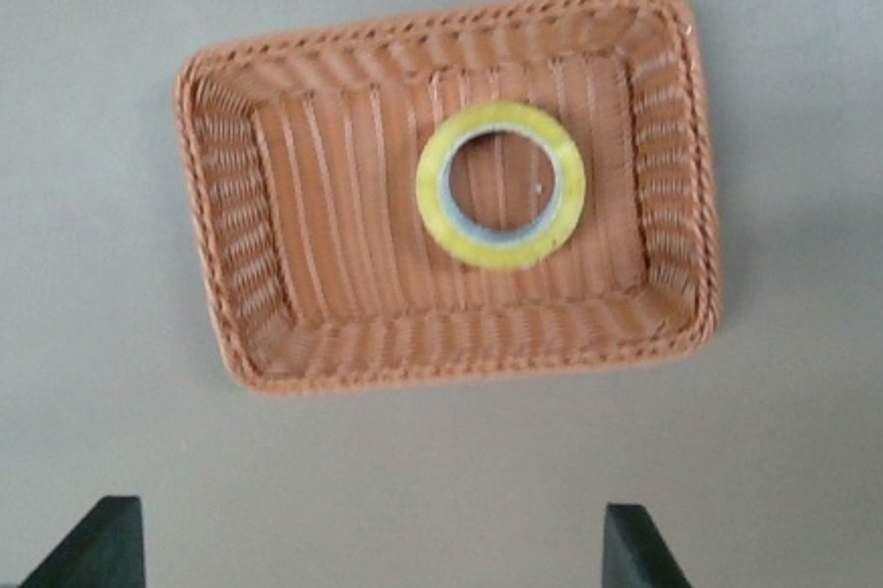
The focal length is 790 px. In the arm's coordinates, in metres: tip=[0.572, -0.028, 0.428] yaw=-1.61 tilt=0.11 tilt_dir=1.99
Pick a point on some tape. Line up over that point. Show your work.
Tape: pixel (483, 247)
Spot straight below the gripper: (466, 265)
Offset right in the image ≈ 0.012 m
Offset up in the image ≈ 0.011 m
Image right, in the arm's axes = (cos(yaw), sin(yaw)) = (cos(-1.61), sin(-1.61)) = (-0.039, -0.999)
Image up, in the arm's axes = (-sin(yaw), cos(yaw)) = (0.999, -0.039)
Move = offset right × image right + offset up × image up = 0.012 × (-0.039, -0.999) + 0.011 × (0.999, -0.039) = (0.011, -0.012) m
Goal = tip + move = (0.572, -0.028) + (0.011, -0.012) = (0.583, -0.040) m
Distance to move = √(0.011² + (-0.012)²) = 0.016 m
Lined up to begin with (within 0.02 m)? 0.016 < 0.02, so yes
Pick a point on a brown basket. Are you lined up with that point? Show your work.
Brown basket: pixel (308, 126)
Spot straight below the gripper: (466, 265)
Offset right in the image ≈ -0.118 m
Offset up in the image ≈ 0.097 m
Image right, in the arm's axes = (cos(yaw), sin(yaw)) = (cos(-1.61), sin(-1.61)) = (-0.039, -0.999)
Image up, in the arm's axes = (-sin(yaw), cos(yaw)) = (0.999, -0.039)
Move = offset right × image right + offset up × image up = -0.118 × (-0.039, -0.999) + 0.097 × (0.999, -0.039) = (0.102, 0.114) m
Goal = tip + move = (0.572, -0.028) + (0.102, 0.114) = (0.674, 0.086) m
Distance to move = √(0.102² + 0.114²) = 0.153 m
Lined up (within 0.02 m)? 0.153 ≥ 0.02, so no
